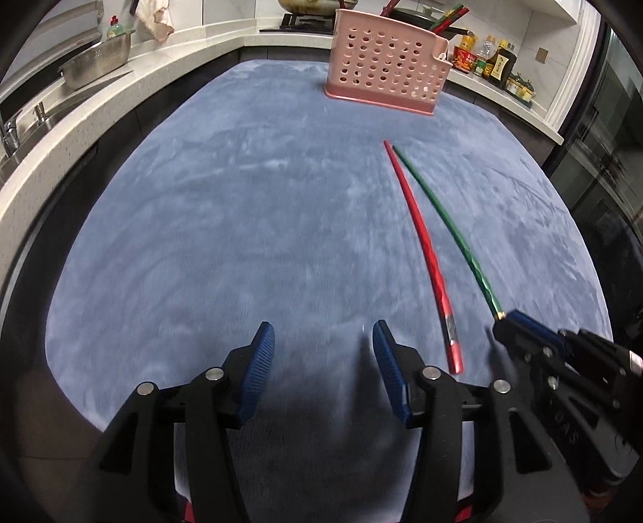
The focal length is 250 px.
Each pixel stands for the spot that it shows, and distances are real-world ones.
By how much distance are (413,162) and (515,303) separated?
0.174 metres

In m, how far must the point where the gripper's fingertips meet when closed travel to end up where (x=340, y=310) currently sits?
0.019

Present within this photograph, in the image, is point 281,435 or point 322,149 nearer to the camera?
point 281,435

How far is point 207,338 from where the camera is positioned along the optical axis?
0.412ft

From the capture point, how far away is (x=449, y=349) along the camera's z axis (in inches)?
5.31

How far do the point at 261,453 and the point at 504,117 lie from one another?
1.102 meters

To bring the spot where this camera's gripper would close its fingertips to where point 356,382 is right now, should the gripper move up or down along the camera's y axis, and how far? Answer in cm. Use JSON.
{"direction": "down", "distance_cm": 3.2}

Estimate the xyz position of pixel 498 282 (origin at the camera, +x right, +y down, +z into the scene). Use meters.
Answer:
(0.149, 0.018, 0.170)

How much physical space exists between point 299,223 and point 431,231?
0.106 m

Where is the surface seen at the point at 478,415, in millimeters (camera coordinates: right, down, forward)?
(55, 55, 61)

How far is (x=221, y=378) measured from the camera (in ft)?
0.239

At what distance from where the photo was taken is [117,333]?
0.115 metres

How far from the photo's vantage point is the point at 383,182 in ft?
0.694

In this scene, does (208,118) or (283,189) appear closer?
(283,189)

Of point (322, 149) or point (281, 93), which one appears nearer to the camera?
point (322, 149)

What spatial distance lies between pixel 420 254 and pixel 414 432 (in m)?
0.123

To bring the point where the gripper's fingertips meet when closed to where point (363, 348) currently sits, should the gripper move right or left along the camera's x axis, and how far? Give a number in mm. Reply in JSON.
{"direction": "right", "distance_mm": 24}

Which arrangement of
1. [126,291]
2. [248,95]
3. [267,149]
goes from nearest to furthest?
[126,291], [267,149], [248,95]

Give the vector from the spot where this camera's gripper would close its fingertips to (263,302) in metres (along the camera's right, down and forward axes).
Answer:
(-0.034, -0.010, 0.011)

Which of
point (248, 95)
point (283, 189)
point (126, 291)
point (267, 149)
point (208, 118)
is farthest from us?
point (248, 95)

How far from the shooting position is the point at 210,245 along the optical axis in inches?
6.18

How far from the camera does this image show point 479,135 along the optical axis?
0.336 meters

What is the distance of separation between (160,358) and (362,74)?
390mm

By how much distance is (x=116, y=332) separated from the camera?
0.378ft

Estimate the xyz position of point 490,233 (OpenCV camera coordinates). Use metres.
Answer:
(0.164, -0.027, 0.199)

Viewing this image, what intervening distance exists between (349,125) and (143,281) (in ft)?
0.876

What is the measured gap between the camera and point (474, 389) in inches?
2.71
